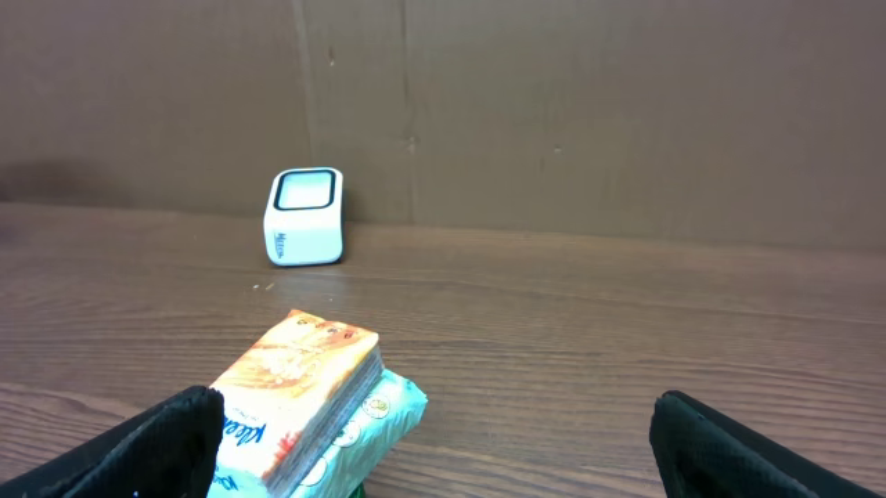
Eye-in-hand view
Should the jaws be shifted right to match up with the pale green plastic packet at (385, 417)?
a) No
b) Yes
a

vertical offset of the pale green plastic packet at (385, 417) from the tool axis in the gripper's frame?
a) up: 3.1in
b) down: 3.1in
b

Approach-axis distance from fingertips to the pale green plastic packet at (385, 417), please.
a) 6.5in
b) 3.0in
b

